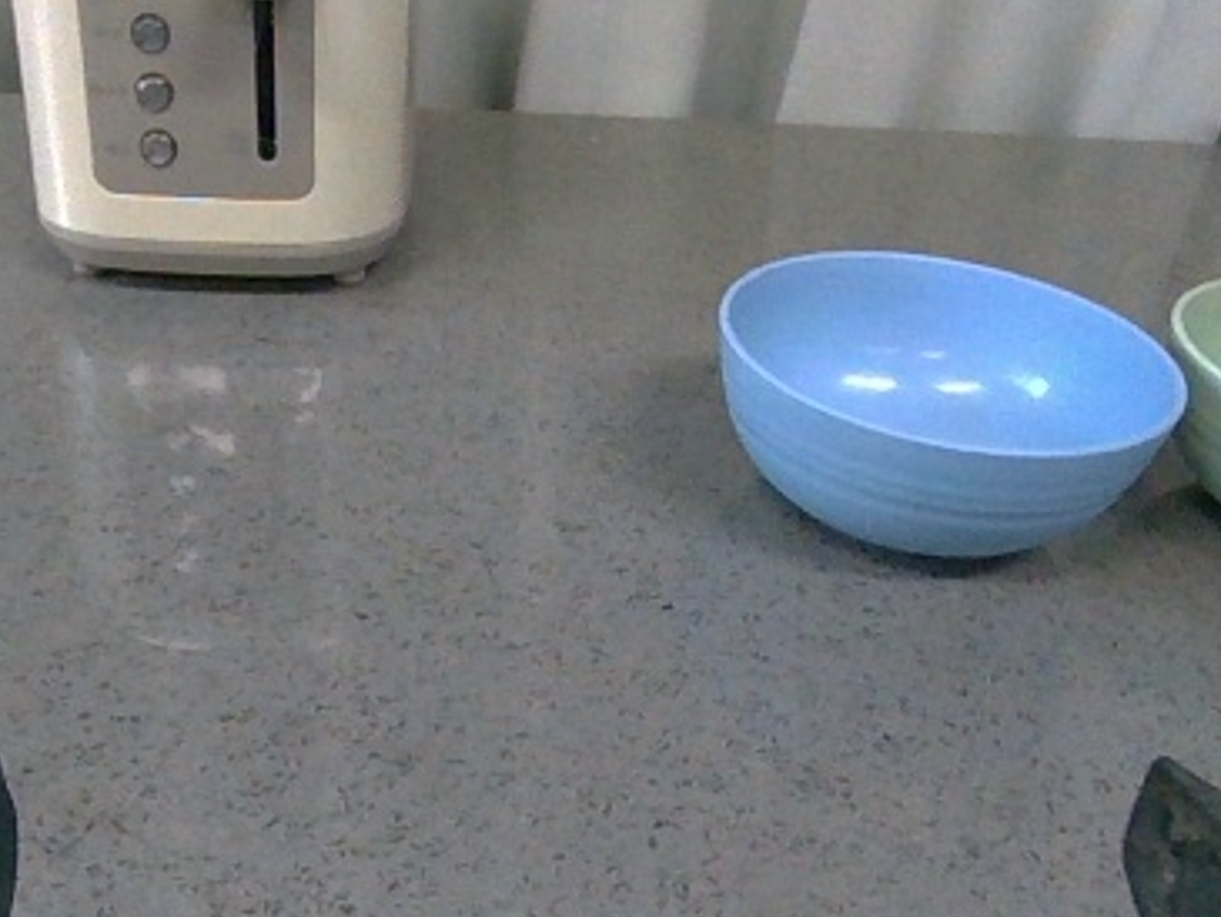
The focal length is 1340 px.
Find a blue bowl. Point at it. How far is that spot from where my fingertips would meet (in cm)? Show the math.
Where the fingertips would meet: pixel (551, 806), depth ≈ 10.2 cm
Blue bowl: pixel (945, 403), depth ≈ 44.4 cm
Ahead = object depth − fingertip depth = 44.4 − 10.2 = 34.2 cm
Right of the fingertips ≈ 16.1 cm
Down from the fingertips ≈ -6.2 cm
Total distance = √(ahead² + right² + down²) = √(34.2² + 16.1² + (-6.2)²) = 38.3 cm
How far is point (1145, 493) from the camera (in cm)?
43.1
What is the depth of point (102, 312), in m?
0.523
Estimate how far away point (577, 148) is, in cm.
72.9
